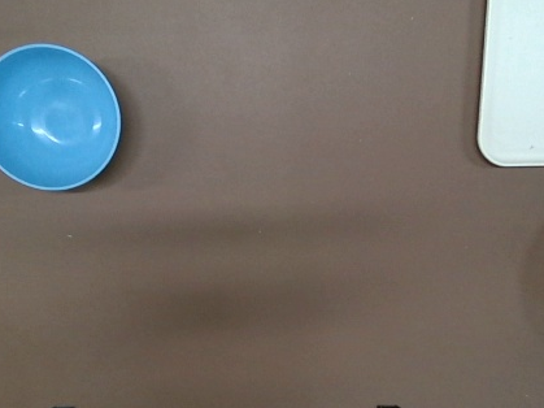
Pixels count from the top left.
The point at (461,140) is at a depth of 54.9cm.
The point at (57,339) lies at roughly 55.6cm from the camera.
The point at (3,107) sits 48.0cm from the camera.
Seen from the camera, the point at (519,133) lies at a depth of 55.1cm.
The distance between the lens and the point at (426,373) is 59.4cm.
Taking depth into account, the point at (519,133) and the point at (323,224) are 23.3cm apart.
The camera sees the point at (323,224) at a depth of 55.4cm.
